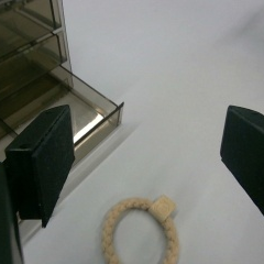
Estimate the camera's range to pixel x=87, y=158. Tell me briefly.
Roughly 8.2 in from the viewpoint.

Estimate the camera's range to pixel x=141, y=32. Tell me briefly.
Roughly 13.1 in from the viewpoint.

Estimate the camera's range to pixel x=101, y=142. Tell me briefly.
Roughly 8.6 in from the viewpoint.

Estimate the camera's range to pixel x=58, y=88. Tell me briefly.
Roughly 9.5 in from the viewpoint.

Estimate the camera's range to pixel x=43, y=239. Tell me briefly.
Roughly 6.6 in from the viewpoint.

